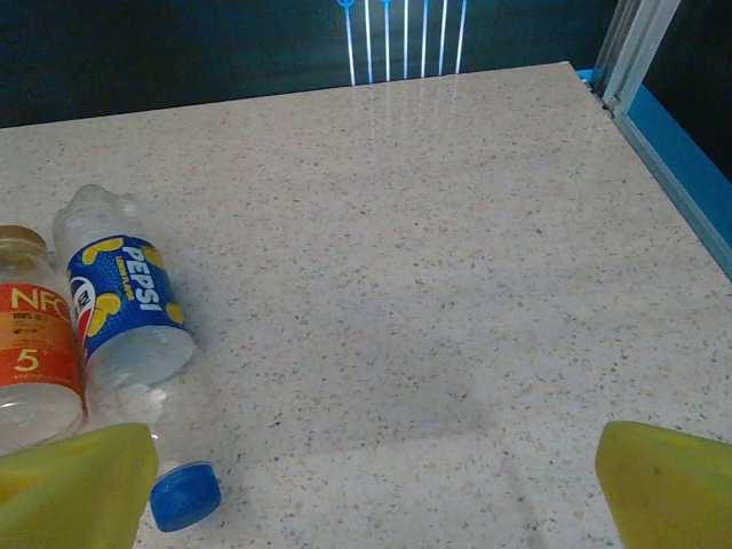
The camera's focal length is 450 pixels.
Looking through the camera, the Pepsi bottle located at <120, 303> is about 24.7 cm away.
In camera coordinates, pixel <348, 50> has a depth of 43.9 cm.
In the depth comparison of pixel <564, 136> and pixel <655, 395>, the closer one is pixel <655, 395>.
